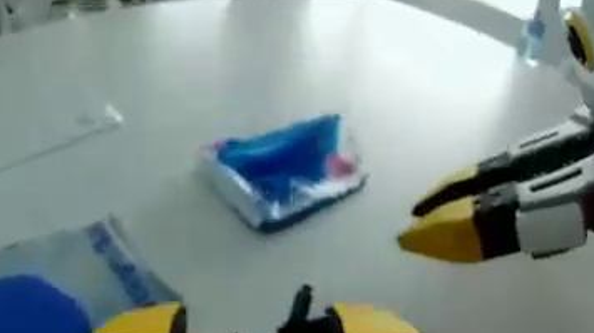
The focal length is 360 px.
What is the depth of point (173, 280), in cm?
22.3
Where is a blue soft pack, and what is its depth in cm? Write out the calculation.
Position in the image: (285, 164)
Edges: (268, 133), (301, 219)
Span in pixels = √((301 − 268)² + (219 − 133)²) = 92 px
Real span ≈ 7.7 cm
Depth = focal length × real span / span in pixels = 360 × 7.7 / 92 = 30.1 cm
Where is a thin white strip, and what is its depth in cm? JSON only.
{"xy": [9, 158], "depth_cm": 30.6}
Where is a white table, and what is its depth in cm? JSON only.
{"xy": [206, 67], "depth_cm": 53.1}
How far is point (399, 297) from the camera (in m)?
0.223
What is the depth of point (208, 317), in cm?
20.3
